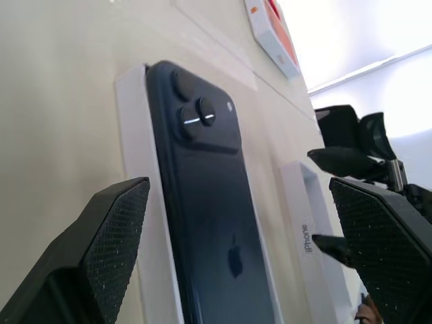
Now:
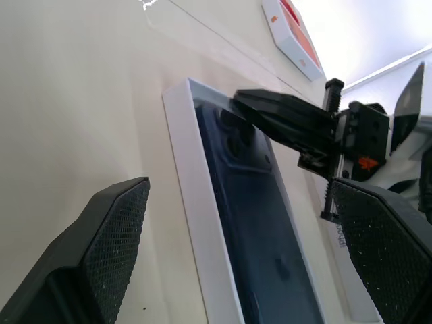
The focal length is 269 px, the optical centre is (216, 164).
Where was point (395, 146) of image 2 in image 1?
moved
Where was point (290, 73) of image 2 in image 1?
[267, 68]
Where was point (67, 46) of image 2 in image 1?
out of view
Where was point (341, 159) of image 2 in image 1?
moved
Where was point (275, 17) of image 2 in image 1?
[255, 8]
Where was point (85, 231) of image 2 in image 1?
on the gripper
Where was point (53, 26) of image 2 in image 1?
out of view
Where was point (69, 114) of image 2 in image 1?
out of view
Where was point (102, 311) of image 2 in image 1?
on the gripper
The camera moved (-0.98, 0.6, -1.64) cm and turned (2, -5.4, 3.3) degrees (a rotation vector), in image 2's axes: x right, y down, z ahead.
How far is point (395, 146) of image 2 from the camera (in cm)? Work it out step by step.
Match in image 1: it moved, so can't triangulate
Depth ≈ 16.8 cm
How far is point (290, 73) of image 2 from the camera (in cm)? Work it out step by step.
Match in image 1: (267, 68)
Lens distortion: small
With the camera's turn undone = (267, 68) rotated by (-2, 5.4, -3.3) degrees = (288, 73)
Parallax in x = 288 − 290 = -2 px, too small to triangulate
Depth ≈ 45.6 cm
